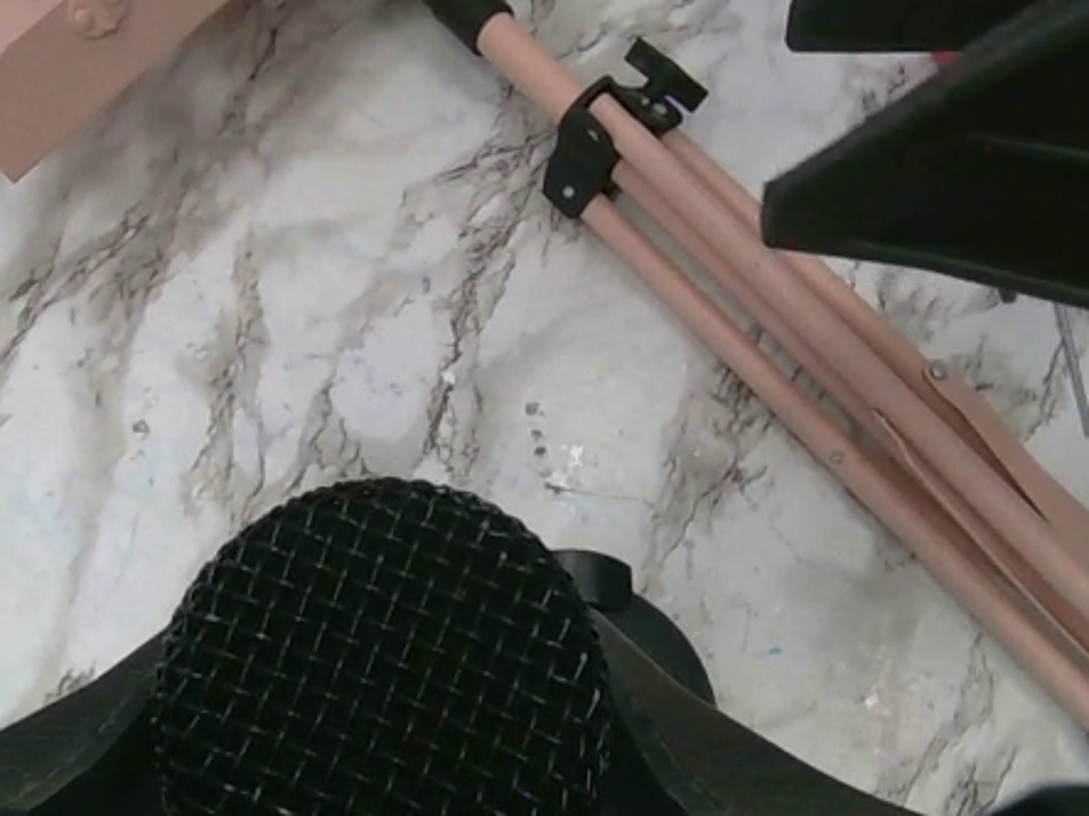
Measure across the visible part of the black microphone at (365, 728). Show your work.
Physical size ≈ 5.0 cm
Edges: (159, 763), (608, 688)
Size in the image = √((608 − 159)² + (763 − 688)²) = 455 px
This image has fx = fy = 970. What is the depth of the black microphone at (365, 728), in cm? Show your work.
Depth = focal length × physical size / size in the image = 970 × 5.0 / 455 = 10.7 cm
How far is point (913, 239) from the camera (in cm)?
16.8
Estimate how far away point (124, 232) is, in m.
0.438
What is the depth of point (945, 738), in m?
0.351
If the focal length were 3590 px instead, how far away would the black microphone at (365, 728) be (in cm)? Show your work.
Depth = focal length × physical size / size in the image = 3590 × 5.0 / 455 = 39.5 cm
